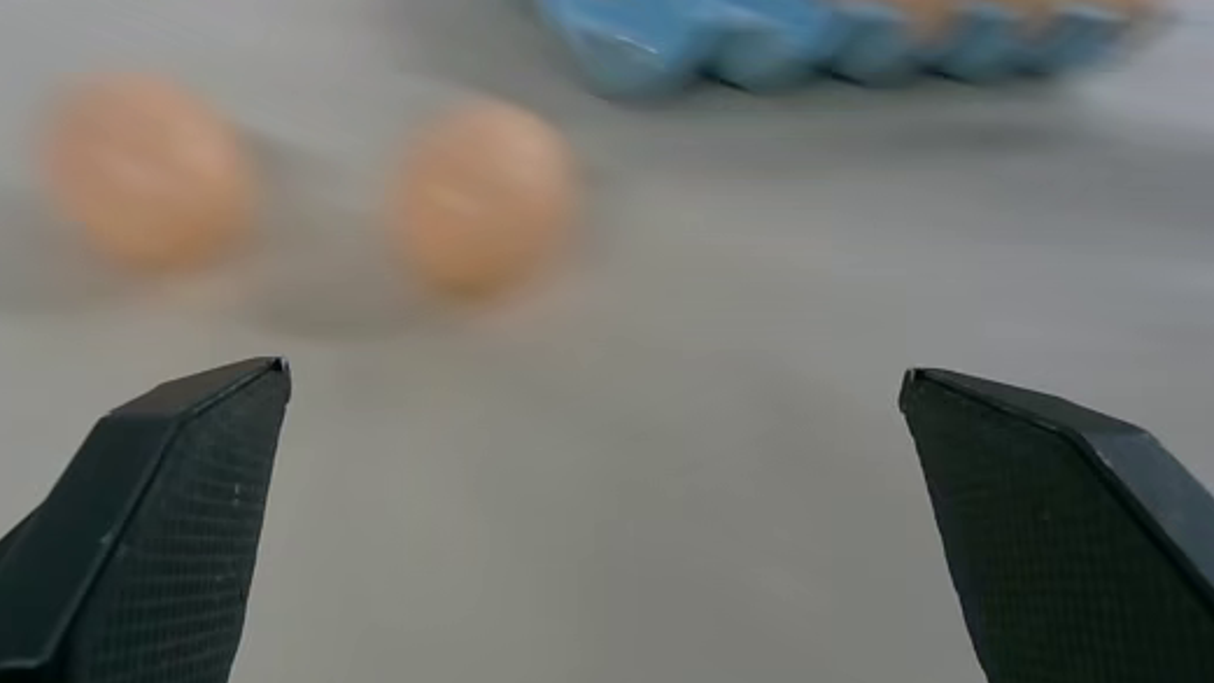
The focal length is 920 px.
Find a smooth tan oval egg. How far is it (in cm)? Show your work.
Location: (483, 194)
Opposite edges: (483, 101), (483, 294)
Apparent span = 294 - 101 = 193 px
Actual span ≈ 4.1 cm
Depth = focal length · actual span / apparent span = 920 · 4.1 / 193 = 19.5 cm
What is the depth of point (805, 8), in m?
0.281
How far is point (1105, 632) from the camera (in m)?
0.068
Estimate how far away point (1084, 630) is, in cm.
7.0
